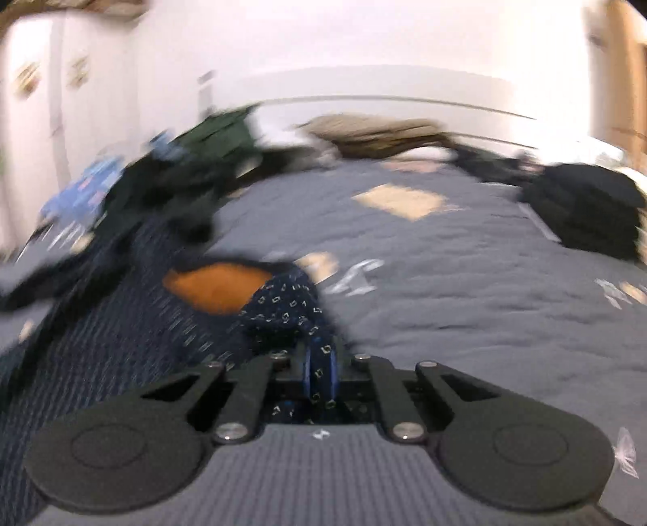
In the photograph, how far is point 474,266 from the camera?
38.0 centimetres

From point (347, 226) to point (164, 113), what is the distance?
6.868ft

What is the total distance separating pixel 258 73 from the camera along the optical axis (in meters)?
1.493

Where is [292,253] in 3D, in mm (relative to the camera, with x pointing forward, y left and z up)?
(432, 40, 25)

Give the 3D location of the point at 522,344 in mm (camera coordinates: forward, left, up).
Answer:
(240, -198, -72)

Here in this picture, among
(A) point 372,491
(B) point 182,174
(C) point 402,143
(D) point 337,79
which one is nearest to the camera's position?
(A) point 372,491

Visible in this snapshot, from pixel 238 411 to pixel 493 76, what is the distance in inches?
69.15

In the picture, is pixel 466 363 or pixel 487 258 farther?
pixel 487 258

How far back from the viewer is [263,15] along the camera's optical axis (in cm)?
131.7

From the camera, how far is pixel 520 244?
0.447m

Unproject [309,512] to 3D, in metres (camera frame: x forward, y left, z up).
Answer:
(0.035, 0.002, -0.037)

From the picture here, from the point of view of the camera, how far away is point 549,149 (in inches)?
46.30

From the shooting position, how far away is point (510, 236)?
47.9 centimetres

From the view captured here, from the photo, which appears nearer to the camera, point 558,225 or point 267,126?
point 558,225

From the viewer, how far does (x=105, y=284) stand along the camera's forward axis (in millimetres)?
309

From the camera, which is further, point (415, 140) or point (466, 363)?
point (415, 140)

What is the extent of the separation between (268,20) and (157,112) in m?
1.103

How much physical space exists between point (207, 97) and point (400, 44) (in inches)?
50.10

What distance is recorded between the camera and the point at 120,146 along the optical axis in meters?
1.845

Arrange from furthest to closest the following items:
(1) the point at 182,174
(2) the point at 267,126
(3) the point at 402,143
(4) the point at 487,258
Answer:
(3) the point at 402,143
(2) the point at 267,126
(1) the point at 182,174
(4) the point at 487,258

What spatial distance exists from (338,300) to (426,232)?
0.850 feet

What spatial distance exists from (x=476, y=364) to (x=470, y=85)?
5.071 feet

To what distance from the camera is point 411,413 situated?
0.204ft
